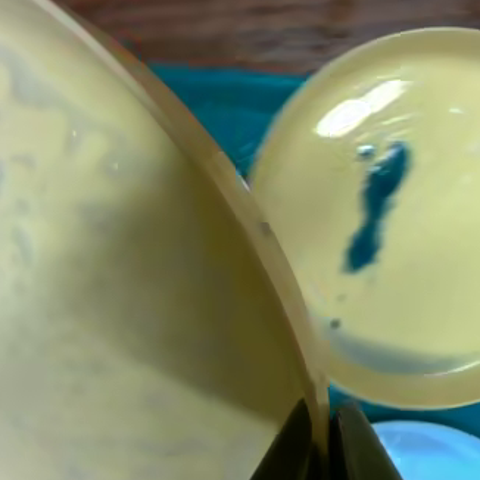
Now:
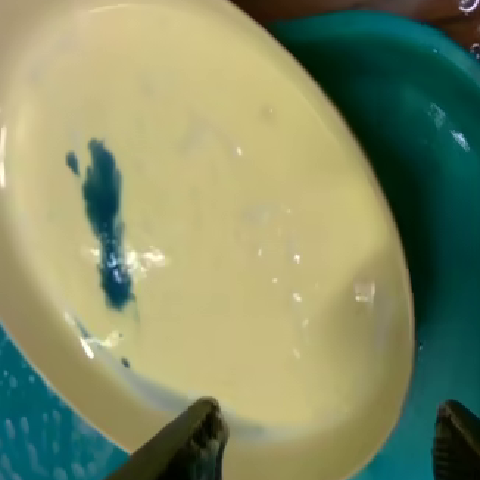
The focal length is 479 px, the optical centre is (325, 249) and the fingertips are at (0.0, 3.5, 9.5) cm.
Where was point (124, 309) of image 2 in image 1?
[359, 272]
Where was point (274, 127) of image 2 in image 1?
out of view
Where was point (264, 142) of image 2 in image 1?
out of view
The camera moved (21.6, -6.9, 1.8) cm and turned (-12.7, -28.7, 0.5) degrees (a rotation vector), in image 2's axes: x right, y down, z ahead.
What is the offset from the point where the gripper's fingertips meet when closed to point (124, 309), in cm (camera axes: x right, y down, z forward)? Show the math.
Match in image 1: (359, 272)
Lens distortion: small
With the camera's turn undone = (359, 272) rotated by (12.7, 28.7, -0.5) degrees = (637, 155)
Disparity in x = 637 - 124 = 513 px
Pixels from centre = 637 - 325 = 312 px
Depth = (focal length × move right - pixels from centre × move ahead) / disparity = (479 × 21.6 - 312 × 1.8) / 513 = (10346.4 - 561.6) / 513 = 9784.8 / 513 = 19.1 cm
Right of the camera = (x - centre x) × depth / focal length = (124 - 325) × 19.1 / 479 = -8.0 cm
Down from the camera = (y - centre y) × depth / focal length = (309 - 249) × 19.1 / 479 = 2.4 cm
Offset = (right, down, depth) - fingertips = (-8.0, 2.4, 19.1) - (0.0, 3.5, 9.5) = (-8.0, -1.1, 9.6) cm
Between the fingers? no
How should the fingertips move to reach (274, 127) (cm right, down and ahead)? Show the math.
Match in image 1: out of view, so can't triangulate
Depth by eye ≈ 13.2 cm
Right of the camera = (x - centre x) × depth / focal length = (274 - 325) × 13.2 / 479 = -1.4 cm
Down from the camera = (y - centre y) × depth / focal length = (127 - 249) × 13.2 / 479 = -3.4 cm
Offset = (right, down, depth) - fingertips = (-1.4, -3.4, 13.2) - (0.0, 3.5, 9.5) = (-1.4, -6.9, 3.7) cm
Between the fingers? no
